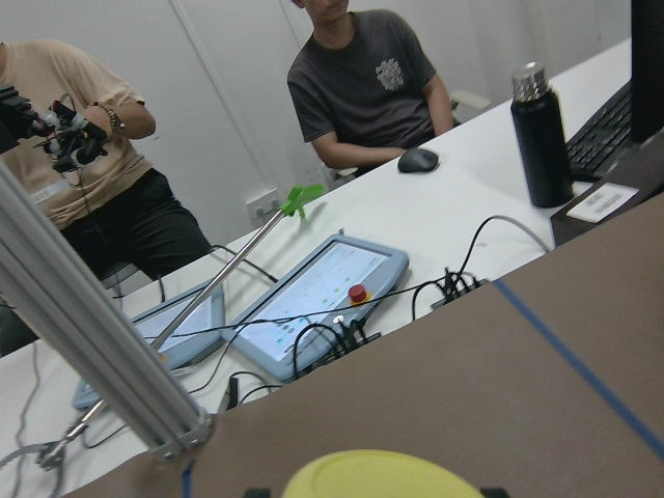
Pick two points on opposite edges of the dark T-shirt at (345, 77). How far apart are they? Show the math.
True size ≈ 46.9 cm
Edge pixels: (289, 75), (429, 80)
Apparent size = √((429 - 289)² + (80 - 75)²) = 140 px
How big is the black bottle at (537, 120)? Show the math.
True size ≈ 23.3 cm
Edge pixels: (526, 64), (554, 206)
Apparent size = √((554 - 526)² + (206 - 64)²) = 145 px
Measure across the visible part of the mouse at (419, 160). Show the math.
True size ≈ 9.4 cm
Edge pixels: (398, 160), (438, 160)
Apparent size = 438 - 398 = 40 px
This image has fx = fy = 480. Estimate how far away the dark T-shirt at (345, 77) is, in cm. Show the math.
Depth = focal length · true size / apparent size = 480 · 46.9 / 140 = 160.8 cm
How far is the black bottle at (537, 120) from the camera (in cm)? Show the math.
Depth = focal length · true size / apparent size = 480 · 23.3 / 145 = 77.1 cm
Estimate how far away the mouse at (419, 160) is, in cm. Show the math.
Depth = focal length · true size / apparent size = 480 · 9.4 / 40 = 112.8 cm
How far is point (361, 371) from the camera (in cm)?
53.5
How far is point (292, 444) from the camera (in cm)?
49.2
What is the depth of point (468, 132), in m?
1.167
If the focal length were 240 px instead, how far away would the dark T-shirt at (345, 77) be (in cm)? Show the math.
Depth = focal length · true size / apparent size = 240 · 46.9 / 140 = 80.4 cm
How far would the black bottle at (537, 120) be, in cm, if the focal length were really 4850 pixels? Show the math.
Depth = focal length · true size / apparent size = 4850 · 23.3 / 145 = 779.3 cm
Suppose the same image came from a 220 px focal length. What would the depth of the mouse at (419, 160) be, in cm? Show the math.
Depth = focal length · true size / apparent size = 220 · 9.4 / 40 = 51.7 cm
